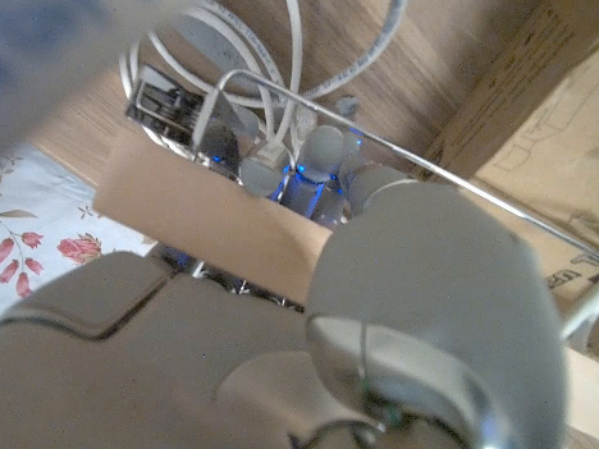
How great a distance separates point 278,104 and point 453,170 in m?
0.112

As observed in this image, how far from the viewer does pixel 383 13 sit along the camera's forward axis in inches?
5.99

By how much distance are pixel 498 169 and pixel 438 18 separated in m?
0.078

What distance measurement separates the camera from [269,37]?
172 millimetres

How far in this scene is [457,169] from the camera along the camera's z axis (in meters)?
0.143

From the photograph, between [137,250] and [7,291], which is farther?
[137,250]

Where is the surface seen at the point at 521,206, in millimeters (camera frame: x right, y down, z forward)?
(94, -7, 132)

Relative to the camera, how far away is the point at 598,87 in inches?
3.88

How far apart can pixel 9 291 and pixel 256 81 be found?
12.98 inches

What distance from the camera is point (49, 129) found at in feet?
0.922

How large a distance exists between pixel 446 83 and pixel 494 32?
27 mm

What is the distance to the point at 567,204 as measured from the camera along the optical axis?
0.415 feet

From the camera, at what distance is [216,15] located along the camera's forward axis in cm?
17.0

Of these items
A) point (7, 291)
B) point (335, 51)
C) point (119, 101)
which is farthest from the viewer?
point (7, 291)

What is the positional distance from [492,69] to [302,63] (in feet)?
0.323

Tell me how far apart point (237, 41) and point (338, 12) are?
2.47 inches

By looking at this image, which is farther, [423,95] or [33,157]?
[33,157]

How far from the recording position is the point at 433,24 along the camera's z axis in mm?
151

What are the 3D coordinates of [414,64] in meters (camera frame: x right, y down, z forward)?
(0.061, -0.081, 0.165)

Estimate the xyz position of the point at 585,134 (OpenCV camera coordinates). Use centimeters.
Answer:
(9.7, -2.8, 10.8)

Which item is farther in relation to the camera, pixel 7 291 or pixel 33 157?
pixel 33 157

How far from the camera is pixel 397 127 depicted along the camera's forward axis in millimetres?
191

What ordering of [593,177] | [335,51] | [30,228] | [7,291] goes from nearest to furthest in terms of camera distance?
[593,177] < [335,51] < [7,291] < [30,228]
